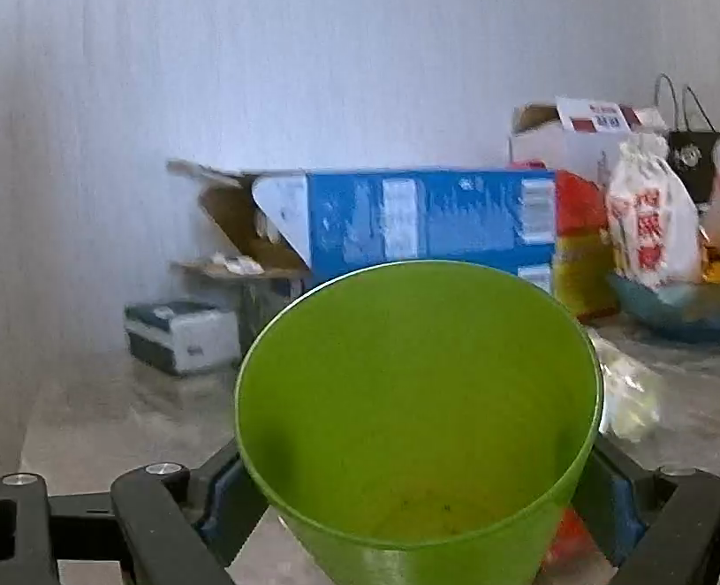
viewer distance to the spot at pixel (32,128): 71 cm.
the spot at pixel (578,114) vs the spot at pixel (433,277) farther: The spot at pixel (578,114).
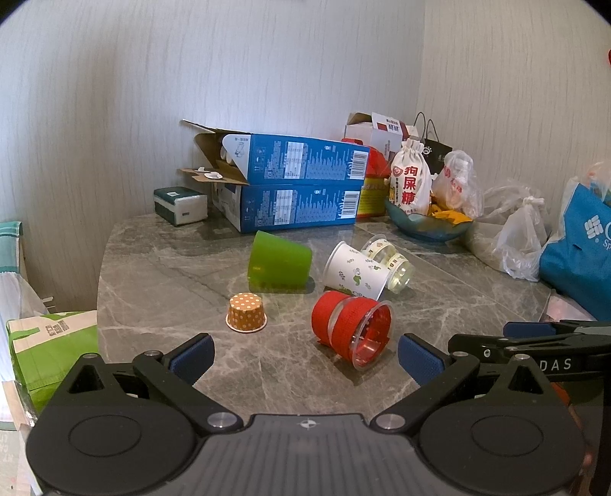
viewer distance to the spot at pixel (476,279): 49 cm.
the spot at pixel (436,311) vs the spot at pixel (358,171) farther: The spot at pixel (358,171).
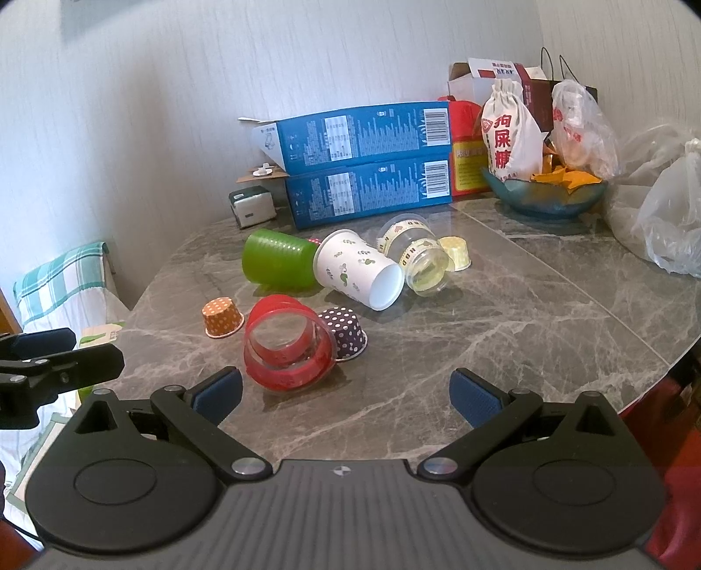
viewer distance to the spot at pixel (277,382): 25 cm.
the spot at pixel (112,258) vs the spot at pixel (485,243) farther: The spot at pixel (112,258).
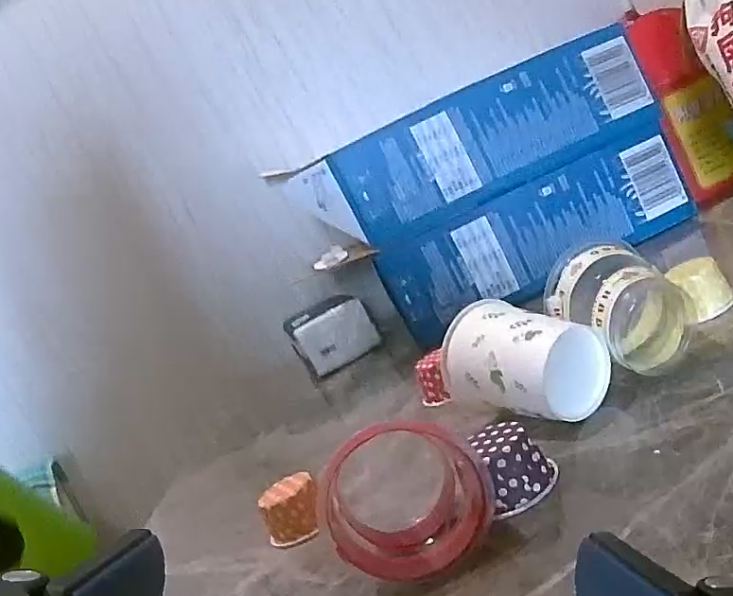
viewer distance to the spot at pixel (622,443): 31 cm.
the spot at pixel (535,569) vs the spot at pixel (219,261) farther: The spot at pixel (219,261).
